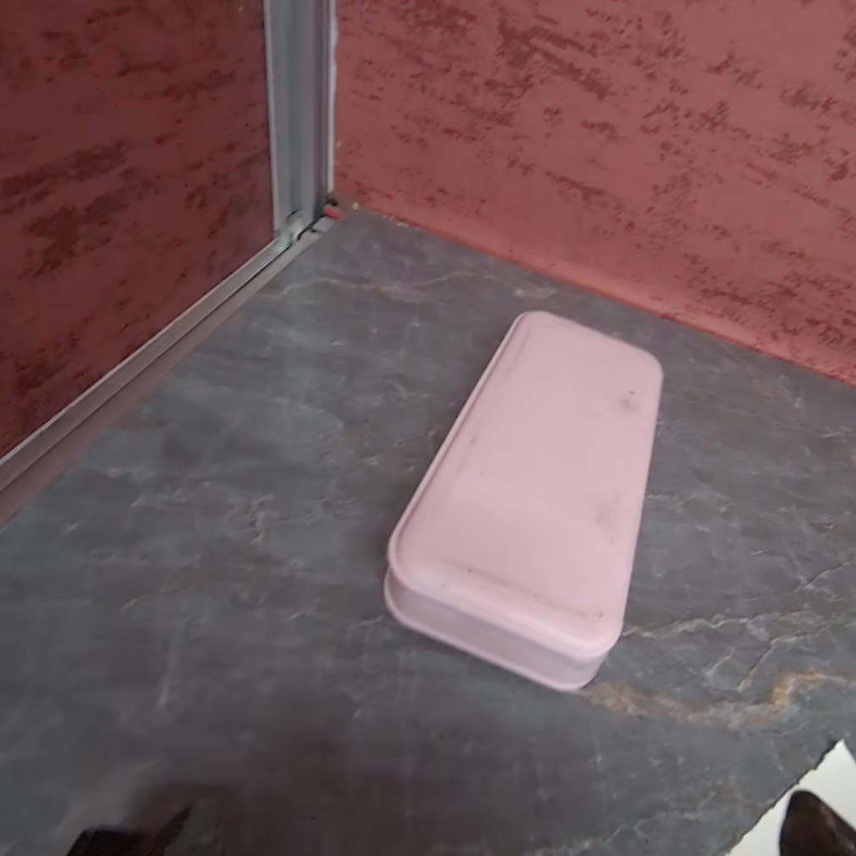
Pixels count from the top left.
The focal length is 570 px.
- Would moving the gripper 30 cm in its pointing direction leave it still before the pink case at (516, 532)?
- no
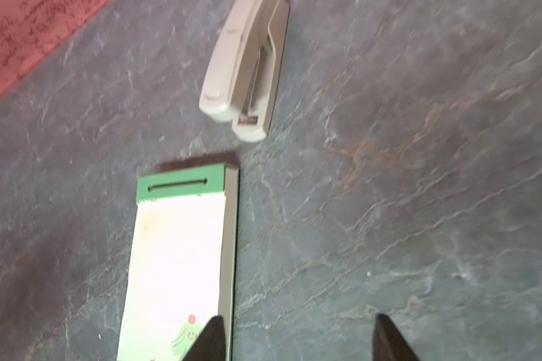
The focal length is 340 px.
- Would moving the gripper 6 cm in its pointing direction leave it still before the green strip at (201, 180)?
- yes
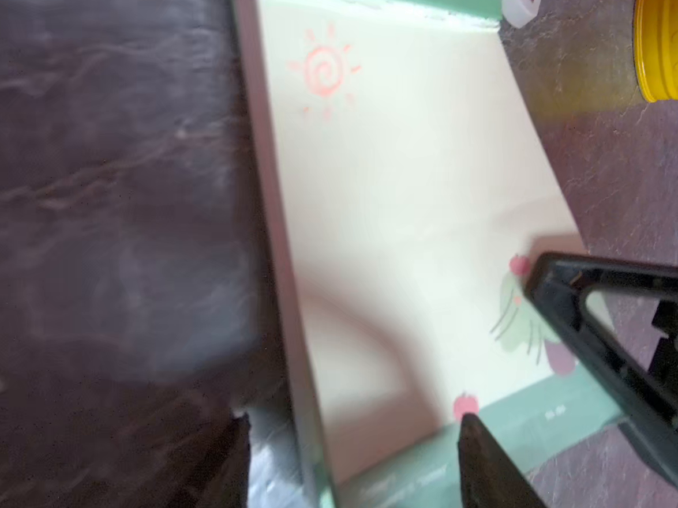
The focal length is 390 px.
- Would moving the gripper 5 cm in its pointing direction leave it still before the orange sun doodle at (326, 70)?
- no
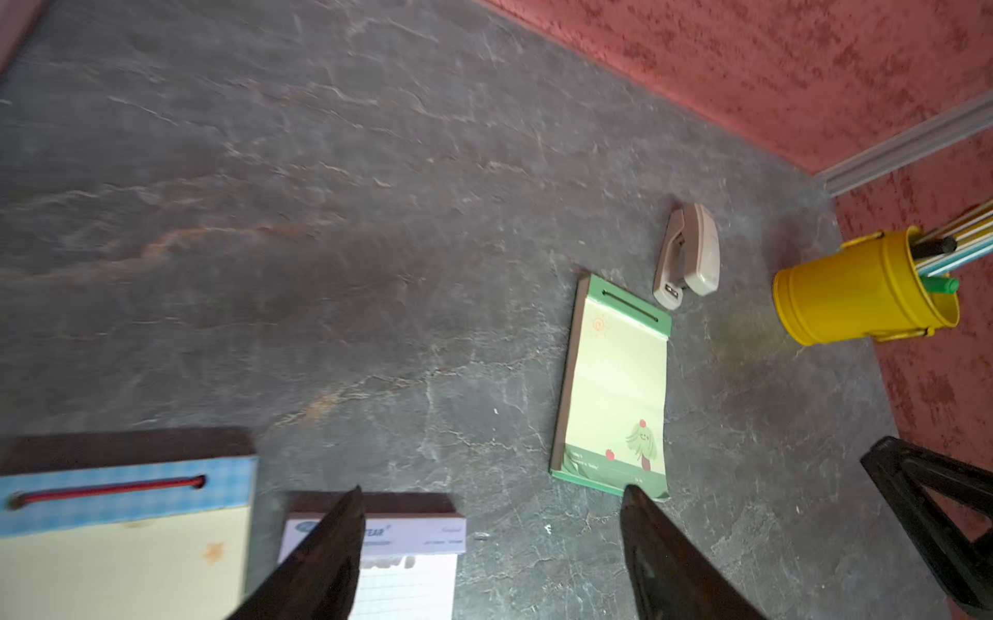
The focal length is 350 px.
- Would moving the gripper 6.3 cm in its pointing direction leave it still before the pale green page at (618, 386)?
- yes
